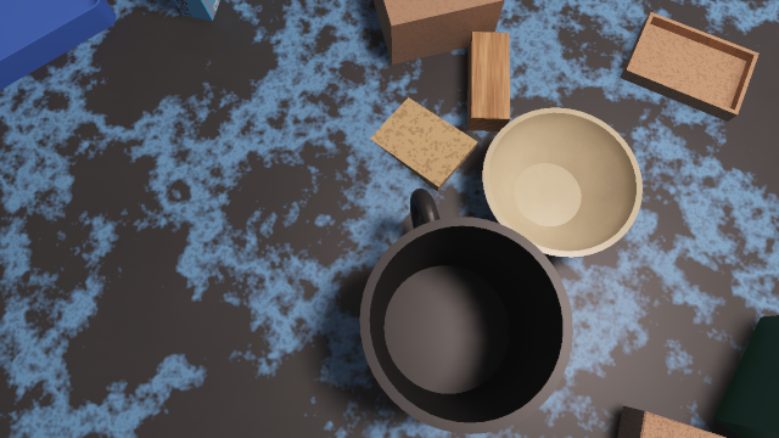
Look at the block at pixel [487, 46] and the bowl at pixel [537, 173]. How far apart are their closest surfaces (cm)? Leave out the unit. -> 1
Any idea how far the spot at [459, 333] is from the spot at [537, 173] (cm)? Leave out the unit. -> 12
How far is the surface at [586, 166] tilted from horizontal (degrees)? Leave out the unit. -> 45
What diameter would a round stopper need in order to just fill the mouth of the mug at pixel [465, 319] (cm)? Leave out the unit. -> 9
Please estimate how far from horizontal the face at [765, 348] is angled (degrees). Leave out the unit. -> 90
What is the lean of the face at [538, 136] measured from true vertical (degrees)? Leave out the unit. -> 40
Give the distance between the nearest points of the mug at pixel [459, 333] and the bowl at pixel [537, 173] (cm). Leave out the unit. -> 2
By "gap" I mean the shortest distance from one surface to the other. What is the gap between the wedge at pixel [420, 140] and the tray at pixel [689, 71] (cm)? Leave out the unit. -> 12
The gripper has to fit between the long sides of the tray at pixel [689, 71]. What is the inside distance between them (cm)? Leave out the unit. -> 5
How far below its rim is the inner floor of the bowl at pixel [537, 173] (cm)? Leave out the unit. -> 3
